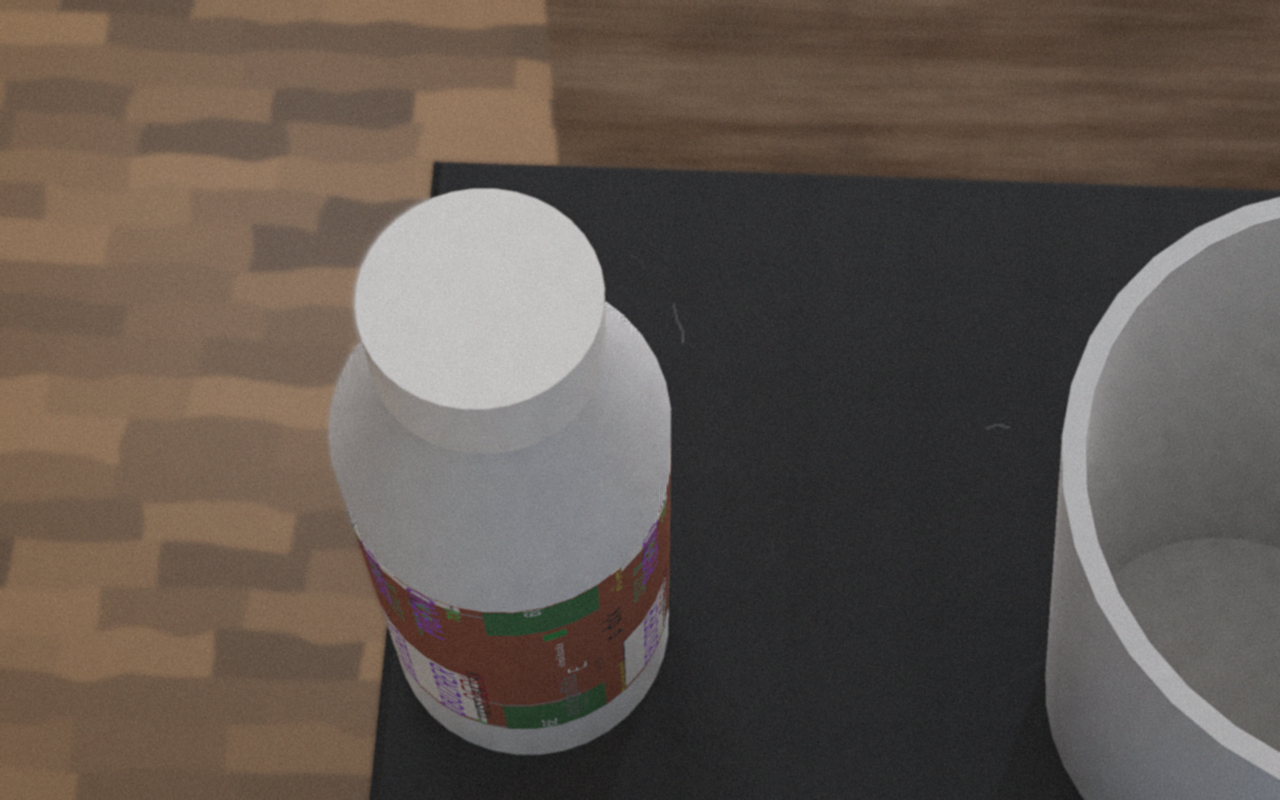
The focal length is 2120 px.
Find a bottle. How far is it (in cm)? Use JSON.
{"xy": [507, 472], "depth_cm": 26.4}
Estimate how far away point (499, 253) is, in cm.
25.6
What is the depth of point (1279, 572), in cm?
35.8
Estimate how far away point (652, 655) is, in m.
0.342
